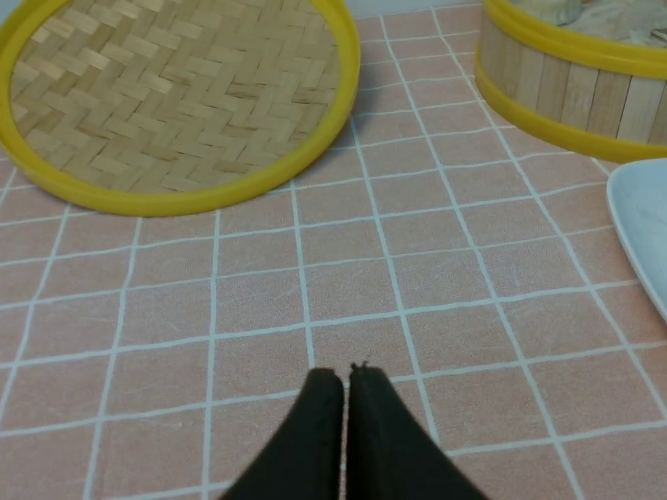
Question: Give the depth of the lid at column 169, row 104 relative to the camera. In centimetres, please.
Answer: about 45.5 centimetres

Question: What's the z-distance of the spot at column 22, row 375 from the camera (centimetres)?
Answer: about 29.9 centimetres

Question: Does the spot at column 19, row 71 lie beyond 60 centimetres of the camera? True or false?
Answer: false

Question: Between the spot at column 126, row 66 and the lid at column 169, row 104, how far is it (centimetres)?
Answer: about 5.0 centimetres

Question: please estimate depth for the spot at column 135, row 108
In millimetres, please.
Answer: about 448 millimetres

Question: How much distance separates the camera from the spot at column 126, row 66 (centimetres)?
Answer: about 47.0 centimetres

